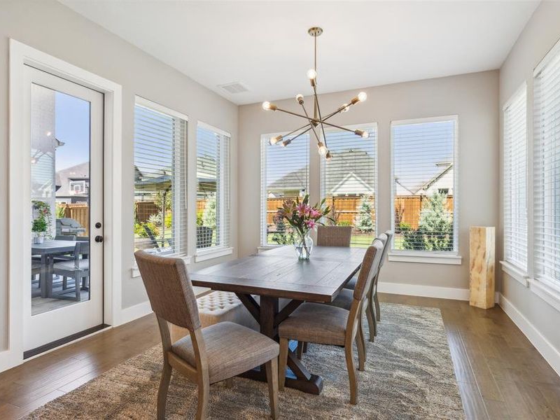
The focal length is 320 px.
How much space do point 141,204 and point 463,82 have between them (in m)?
4.29

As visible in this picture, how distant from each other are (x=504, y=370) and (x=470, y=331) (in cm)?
76

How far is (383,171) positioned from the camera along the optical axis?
4519 mm

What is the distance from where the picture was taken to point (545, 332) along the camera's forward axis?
8.20 ft

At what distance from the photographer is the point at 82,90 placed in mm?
3043

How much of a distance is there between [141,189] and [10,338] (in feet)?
5.78

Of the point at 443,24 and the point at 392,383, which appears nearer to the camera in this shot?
the point at 392,383

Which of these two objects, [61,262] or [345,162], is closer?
[61,262]

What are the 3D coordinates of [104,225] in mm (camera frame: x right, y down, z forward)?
(-1741, 156, 3234)

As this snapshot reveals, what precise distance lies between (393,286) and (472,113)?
2521 millimetres

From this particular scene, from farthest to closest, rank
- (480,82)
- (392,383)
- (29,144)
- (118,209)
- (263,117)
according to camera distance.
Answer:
(263,117) > (480,82) > (118,209) > (29,144) > (392,383)

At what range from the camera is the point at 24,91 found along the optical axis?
2.55m

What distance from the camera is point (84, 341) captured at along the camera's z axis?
2850 mm

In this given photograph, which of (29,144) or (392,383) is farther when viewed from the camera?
(29,144)

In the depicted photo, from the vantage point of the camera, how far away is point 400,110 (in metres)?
4.41

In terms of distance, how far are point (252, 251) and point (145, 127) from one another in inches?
102

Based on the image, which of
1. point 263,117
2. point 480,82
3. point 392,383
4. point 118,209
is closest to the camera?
point 392,383

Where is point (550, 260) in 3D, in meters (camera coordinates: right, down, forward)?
(2.22, 0.42, 2.56)

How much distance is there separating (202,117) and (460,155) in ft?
11.6

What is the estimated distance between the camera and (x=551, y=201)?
2545 millimetres

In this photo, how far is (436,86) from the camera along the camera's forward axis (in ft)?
13.9

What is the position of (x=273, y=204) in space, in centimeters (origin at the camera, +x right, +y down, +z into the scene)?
(-11, -9, 530)

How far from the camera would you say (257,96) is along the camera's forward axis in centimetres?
503
